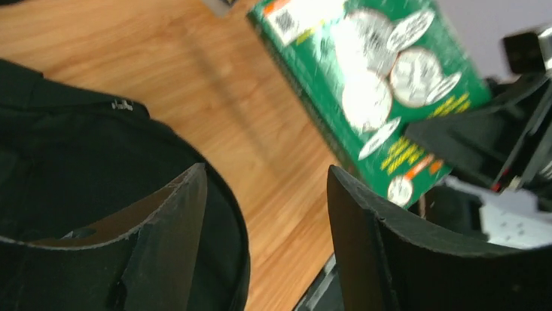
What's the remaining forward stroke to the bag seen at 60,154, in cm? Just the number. 5.7
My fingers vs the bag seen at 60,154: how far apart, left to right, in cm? left by 15.4
